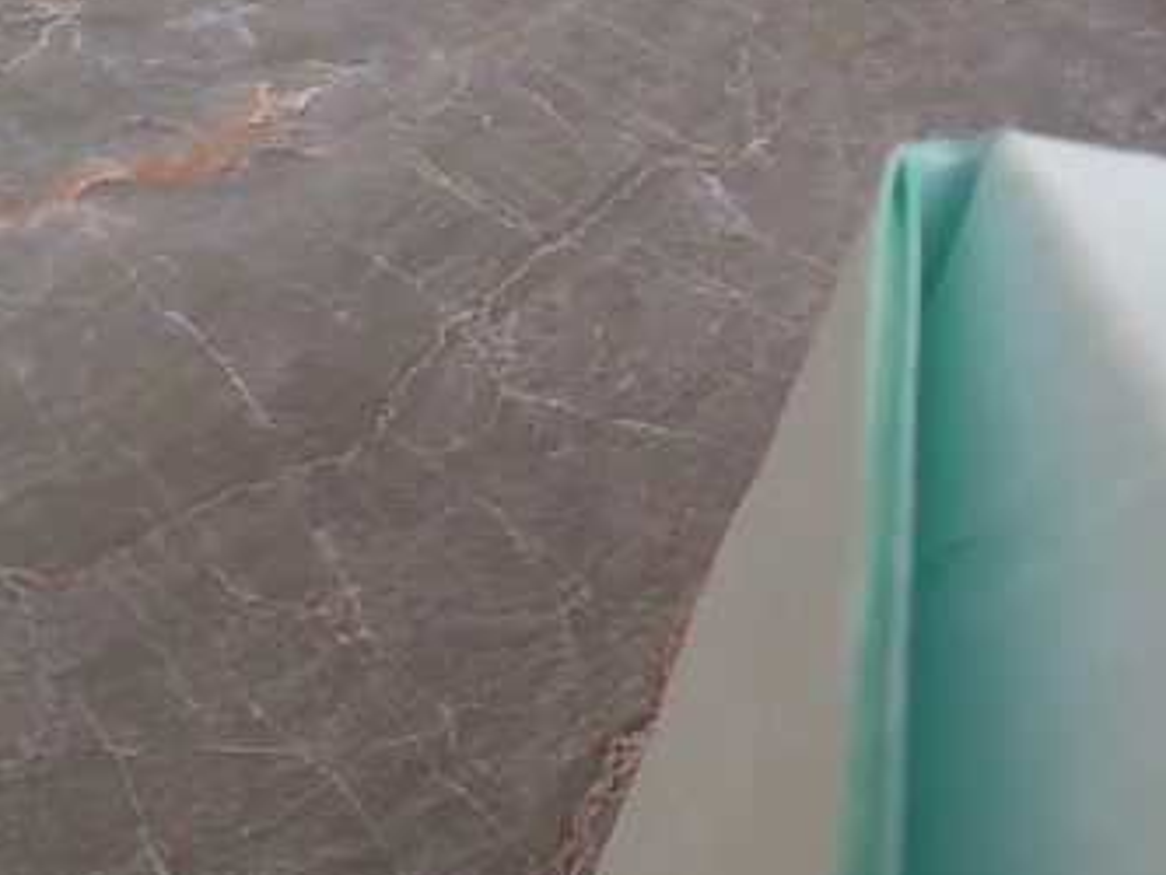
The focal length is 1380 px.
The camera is 13 cm above the work surface.
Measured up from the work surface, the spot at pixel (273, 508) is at 0 cm.
